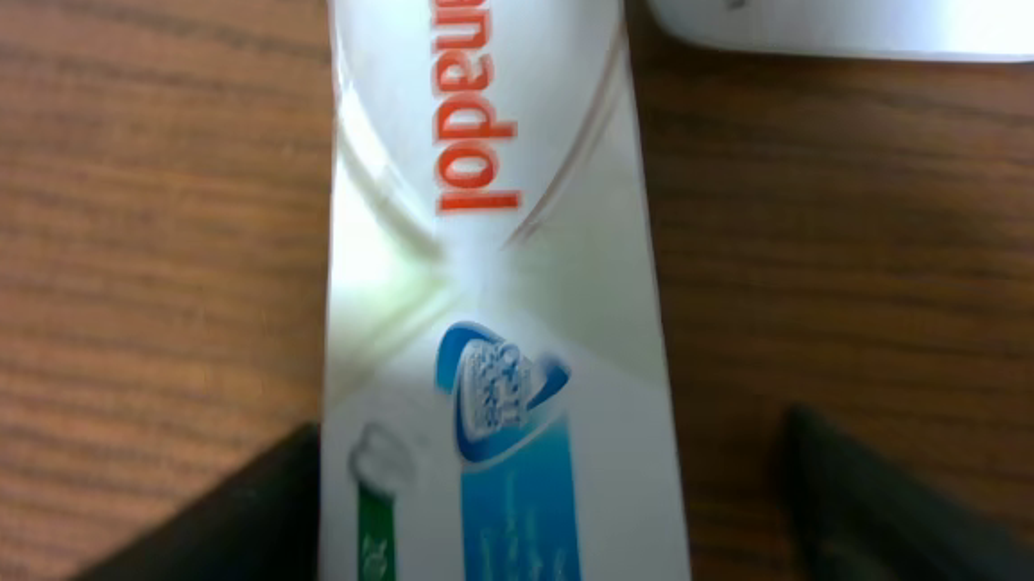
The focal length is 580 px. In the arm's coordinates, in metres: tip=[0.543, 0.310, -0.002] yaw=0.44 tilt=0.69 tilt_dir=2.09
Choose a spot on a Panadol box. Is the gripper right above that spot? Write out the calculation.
Panadol box: pixel (500, 454)
Going straight down, the gripper lands at: (539, 469)
Offset right in the picture ≈ -0.003 m
Offset up in the picture ≈ 0.005 m
Picture right, in the arm's axes = (cos(yaw), sin(yaw)) = (cos(0.44), sin(0.44)) = (0.905, 0.426)
Picture up, in the arm's axes = (-sin(yaw), cos(yaw)) = (-0.426, 0.905)
Move = offset right · picture right + offset up · picture up = -0.003 · (0.905, 0.426) + 0.005 · (-0.426, 0.905) = (-0.005, 0.003) m
Target = tip + move = (0.543, 0.310) + (-0.005, 0.003) = (0.538, 0.313) m
Length of the move = √((-0.005)² + 0.003²) = 0.006 m
Lined up (within 0.02 m)? 0.006 < 0.02, so yes
